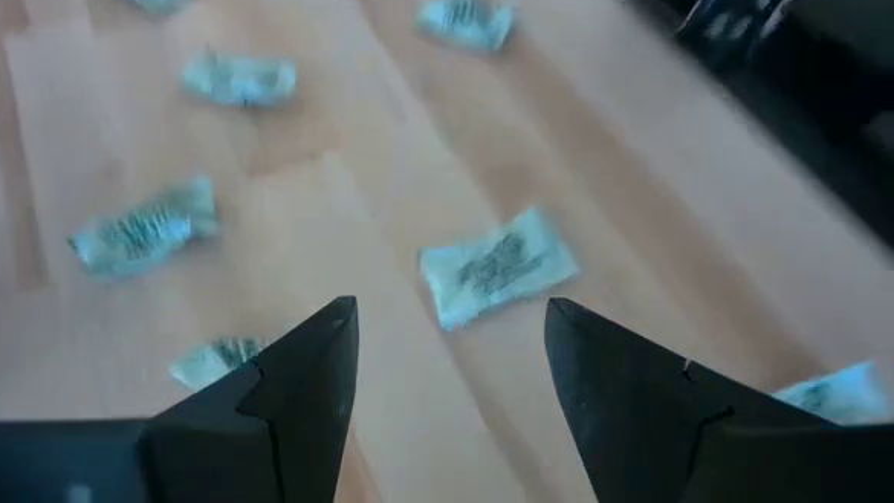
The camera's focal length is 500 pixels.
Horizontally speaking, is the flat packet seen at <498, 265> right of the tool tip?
yes
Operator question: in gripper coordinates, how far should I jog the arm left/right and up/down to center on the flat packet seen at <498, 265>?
1.0 in to the right, 1.0 in down
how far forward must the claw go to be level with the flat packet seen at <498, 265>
3.4 in
